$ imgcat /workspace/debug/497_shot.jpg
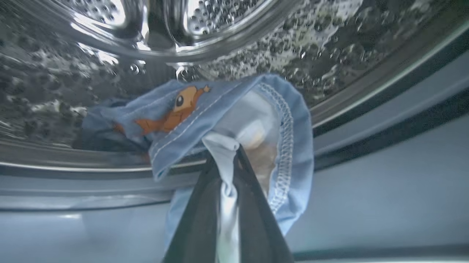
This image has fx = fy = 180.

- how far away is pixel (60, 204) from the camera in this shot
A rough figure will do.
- From the lens, pixel (60, 204) is about 0.13 meters away.
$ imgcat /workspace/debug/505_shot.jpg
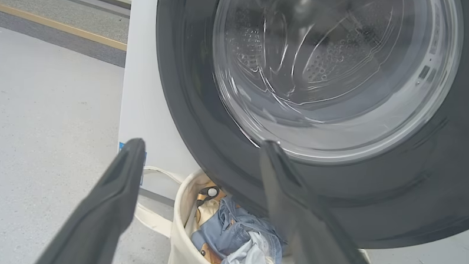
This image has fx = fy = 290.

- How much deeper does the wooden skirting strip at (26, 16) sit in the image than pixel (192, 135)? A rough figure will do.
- The distance from the camera to the wooden skirting strip at (26, 16) exceeds that to pixel (192, 135) by 0.71 meters.
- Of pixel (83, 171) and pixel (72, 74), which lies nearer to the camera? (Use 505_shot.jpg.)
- Of pixel (83, 171) and pixel (72, 74), the camera is closer to pixel (83, 171).
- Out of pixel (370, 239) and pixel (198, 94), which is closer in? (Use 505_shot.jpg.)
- Of pixel (370, 239) and pixel (198, 94), the one in front from the camera's view is pixel (370, 239).
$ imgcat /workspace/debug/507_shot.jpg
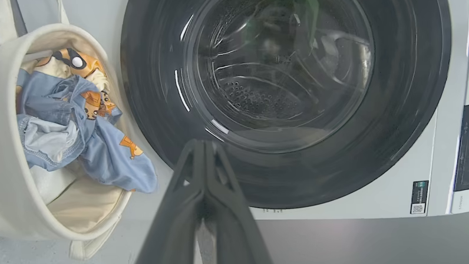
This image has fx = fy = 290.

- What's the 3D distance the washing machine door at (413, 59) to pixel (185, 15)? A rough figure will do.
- The distance from the washing machine door at (413, 59) to pixel (185, 15) is 0.35 meters.
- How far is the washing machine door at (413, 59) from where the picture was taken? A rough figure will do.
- The range from the camera to the washing machine door at (413, 59) is 0.42 meters.
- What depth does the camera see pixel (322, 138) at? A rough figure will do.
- The z-distance from the camera to pixel (322, 138) is 0.50 meters.
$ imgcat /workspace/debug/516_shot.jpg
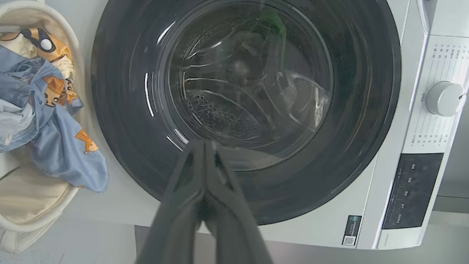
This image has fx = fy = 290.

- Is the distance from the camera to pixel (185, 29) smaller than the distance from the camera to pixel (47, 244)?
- yes
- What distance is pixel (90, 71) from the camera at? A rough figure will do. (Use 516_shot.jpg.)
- The distance from the camera to pixel (90, 71) is 0.46 meters.
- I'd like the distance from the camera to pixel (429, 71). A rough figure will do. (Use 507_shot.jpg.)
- Pixel (429, 71) sits 0.42 meters from the camera.
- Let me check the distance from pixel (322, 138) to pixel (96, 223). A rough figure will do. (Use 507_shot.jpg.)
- The direct distance between pixel (322, 138) and pixel (96, 223) works out to 0.38 meters.
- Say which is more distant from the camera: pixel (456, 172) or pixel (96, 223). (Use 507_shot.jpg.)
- Of the two, pixel (456, 172) and pixel (96, 223), the farther is pixel (456, 172).
